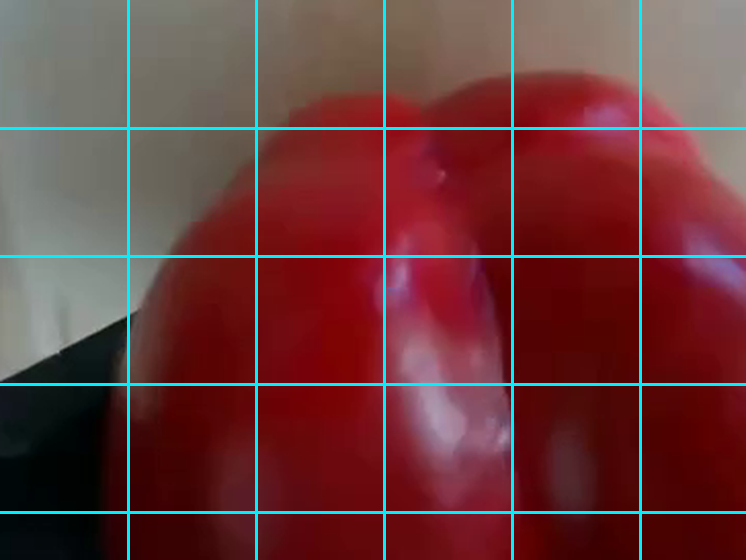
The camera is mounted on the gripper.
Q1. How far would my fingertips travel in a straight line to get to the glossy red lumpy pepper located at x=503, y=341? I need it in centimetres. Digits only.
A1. 4.4

